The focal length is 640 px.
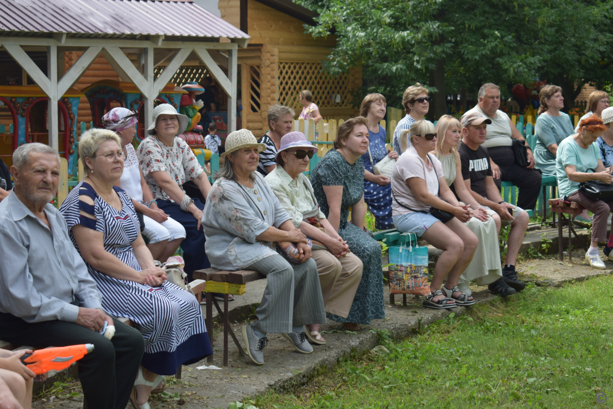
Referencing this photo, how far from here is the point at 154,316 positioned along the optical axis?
321 cm

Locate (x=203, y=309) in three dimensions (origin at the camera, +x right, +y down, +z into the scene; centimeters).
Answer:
(-77, 79, 480)

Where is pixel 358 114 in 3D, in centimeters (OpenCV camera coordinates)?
(142, -248, 1759)

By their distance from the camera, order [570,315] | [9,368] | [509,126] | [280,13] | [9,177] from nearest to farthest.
[9,368], [9,177], [570,315], [509,126], [280,13]

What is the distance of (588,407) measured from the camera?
363cm

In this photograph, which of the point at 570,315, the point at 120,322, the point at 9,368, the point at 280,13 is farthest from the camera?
the point at 280,13

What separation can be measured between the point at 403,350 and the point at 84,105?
10.7 meters

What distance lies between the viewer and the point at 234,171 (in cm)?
412

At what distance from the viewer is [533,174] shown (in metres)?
7.41

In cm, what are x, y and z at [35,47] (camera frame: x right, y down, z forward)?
(-468, -271, 1108)

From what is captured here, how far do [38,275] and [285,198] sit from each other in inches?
77.2

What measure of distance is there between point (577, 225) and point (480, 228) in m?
2.81

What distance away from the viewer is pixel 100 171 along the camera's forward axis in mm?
3400

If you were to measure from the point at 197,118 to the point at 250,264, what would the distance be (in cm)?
628

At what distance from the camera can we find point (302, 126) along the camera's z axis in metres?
10.4

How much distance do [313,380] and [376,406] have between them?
517mm

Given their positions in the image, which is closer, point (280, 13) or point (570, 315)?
point (570, 315)

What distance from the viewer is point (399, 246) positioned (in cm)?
532

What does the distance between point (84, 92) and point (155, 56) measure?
209cm

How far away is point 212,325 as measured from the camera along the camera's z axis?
427cm

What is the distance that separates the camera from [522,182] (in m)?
7.42

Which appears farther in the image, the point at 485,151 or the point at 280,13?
the point at 280,13
